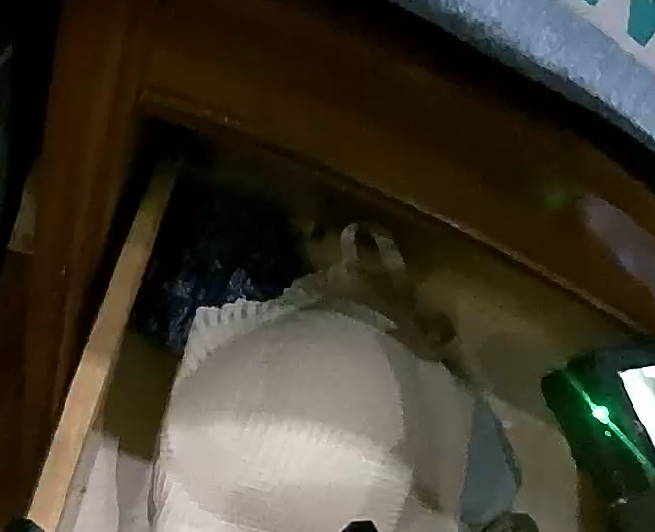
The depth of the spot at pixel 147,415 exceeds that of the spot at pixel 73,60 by 9.3cm.
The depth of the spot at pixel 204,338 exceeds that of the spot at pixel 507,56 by 13.6cm.
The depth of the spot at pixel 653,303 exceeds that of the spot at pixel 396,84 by 5.7cm.
